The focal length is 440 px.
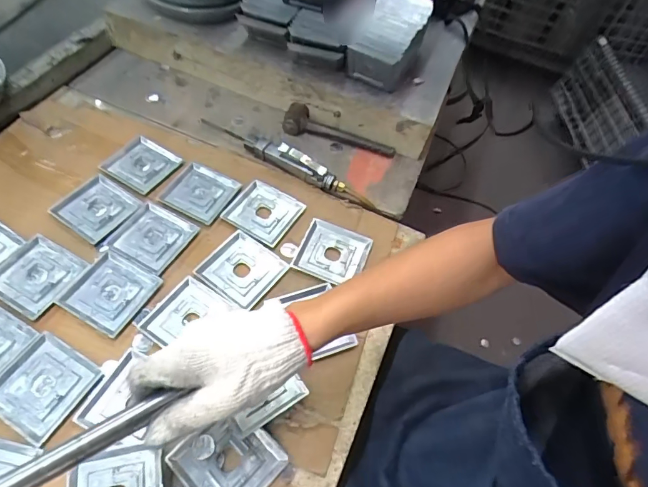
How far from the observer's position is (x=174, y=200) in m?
0.62

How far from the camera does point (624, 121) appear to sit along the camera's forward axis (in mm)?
1527

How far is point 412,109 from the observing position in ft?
2.26

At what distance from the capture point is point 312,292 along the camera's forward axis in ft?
1.84

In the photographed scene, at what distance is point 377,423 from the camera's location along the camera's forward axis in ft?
1.73

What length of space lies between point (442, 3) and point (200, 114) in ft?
1.63

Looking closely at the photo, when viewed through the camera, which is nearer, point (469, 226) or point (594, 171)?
point (594, 171)

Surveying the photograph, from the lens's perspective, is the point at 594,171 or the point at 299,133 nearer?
the point at 594,171

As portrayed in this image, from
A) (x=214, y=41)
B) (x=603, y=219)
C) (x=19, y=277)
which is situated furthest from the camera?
(x=214, y=41)

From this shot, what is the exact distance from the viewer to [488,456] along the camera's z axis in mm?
461

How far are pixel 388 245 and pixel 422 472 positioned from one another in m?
0.29

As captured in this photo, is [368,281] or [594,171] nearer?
[594,171]

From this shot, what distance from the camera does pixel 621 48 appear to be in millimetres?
1863

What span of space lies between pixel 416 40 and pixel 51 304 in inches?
24.70

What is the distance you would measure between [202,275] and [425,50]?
1.765 ft

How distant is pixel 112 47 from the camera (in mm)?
859

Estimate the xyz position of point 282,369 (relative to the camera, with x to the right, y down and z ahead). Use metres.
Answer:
(-0.033, 0.098, 0.342)

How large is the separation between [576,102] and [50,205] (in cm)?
176.4

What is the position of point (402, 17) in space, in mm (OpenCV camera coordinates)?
(122, -353, 695)

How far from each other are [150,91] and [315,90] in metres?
0.32

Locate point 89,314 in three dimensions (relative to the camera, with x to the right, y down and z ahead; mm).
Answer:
(-277, 84, 500)

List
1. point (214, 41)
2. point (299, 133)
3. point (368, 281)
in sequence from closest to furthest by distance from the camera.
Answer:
point (368, 281)
point (299, 133)
point (214, 41)

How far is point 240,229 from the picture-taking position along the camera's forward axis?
0.60m
